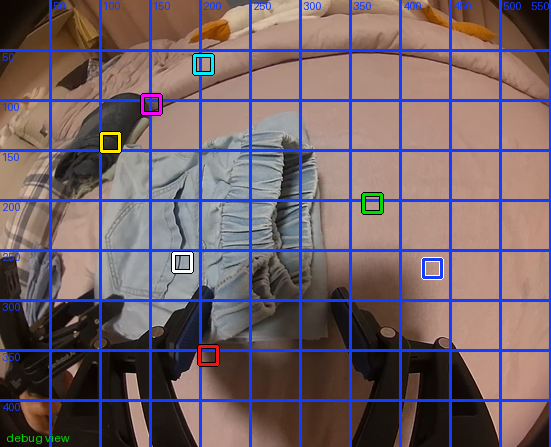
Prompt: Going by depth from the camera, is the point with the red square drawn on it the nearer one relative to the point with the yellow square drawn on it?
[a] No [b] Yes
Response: b

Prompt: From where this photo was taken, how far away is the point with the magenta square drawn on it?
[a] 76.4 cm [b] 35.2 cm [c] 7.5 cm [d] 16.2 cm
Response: b

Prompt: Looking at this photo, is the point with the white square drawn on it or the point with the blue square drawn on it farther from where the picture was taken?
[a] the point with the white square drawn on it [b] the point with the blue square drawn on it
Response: a

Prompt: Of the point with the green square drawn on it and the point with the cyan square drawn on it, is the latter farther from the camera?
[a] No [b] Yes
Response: b

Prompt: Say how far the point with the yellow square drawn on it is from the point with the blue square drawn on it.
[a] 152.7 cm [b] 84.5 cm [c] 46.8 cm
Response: c

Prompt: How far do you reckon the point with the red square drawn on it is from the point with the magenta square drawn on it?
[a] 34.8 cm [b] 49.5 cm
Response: b

